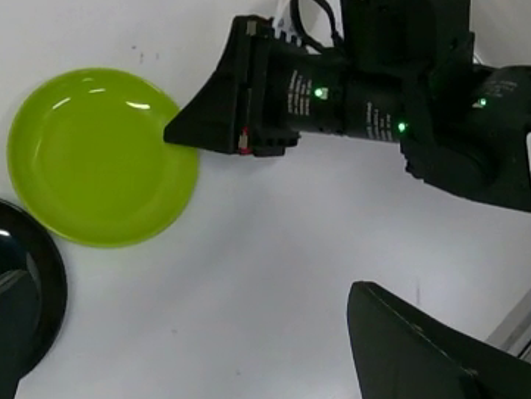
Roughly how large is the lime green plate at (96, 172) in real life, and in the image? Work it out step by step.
Actual size ≈ 14.8 cm
Edge pixels: (64, 75), (136, 242)
Size in the image = √((136 − 64)² + (242 − 75)²) = 182 px
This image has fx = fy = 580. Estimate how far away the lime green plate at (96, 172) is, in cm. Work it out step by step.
Depth = focal length × actual size / size in the image = 580 × 14.8 / 182 = 47.2 cm
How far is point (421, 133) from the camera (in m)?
0.33
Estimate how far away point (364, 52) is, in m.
0.34
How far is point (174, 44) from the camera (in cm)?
52.0
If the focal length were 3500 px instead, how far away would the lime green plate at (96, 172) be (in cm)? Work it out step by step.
Depth = focal length × actual size / size in the image = 3500 × 14.8 / 182 = 284.6 cm
